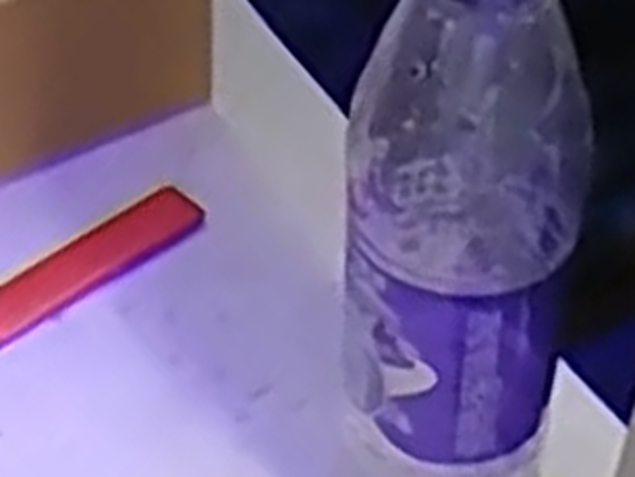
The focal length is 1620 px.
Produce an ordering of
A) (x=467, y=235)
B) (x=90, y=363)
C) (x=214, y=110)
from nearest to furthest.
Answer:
(x=467, y=235)
(x=90, y=363)
(x=214, y=110)

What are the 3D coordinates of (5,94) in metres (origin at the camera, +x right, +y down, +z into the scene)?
(-0.113, -0.052, 0.591)

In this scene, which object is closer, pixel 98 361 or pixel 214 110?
pixel 98 361

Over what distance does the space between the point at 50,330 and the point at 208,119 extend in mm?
122

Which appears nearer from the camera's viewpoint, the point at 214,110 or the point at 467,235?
the point at 467,235

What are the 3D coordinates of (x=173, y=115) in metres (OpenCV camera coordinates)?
(-0.058, -0.049, 0.649)

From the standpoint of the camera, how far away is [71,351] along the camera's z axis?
566 millimetres

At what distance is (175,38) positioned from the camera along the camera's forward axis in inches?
24.38

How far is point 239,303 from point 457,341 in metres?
0.164

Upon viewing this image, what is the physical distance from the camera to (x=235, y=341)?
567mm

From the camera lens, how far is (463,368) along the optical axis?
42.9 centimetres

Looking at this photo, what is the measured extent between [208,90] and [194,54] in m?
0.025

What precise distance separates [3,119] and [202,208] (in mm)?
80

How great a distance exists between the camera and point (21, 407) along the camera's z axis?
1.809 ft

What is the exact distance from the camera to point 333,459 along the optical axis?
1.736 ft

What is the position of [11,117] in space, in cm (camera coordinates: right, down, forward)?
(-11.3, -4.5, 60.1)

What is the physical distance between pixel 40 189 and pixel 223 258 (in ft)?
0.256

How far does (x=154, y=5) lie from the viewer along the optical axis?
0.602 m

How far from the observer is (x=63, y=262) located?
1.933 feet

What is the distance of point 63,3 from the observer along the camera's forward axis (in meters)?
0.578

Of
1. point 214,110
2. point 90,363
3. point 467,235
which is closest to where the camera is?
point 467,235

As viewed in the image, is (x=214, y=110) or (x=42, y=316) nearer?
(x=42, y=316)

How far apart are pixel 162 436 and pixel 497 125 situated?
191 millimetres
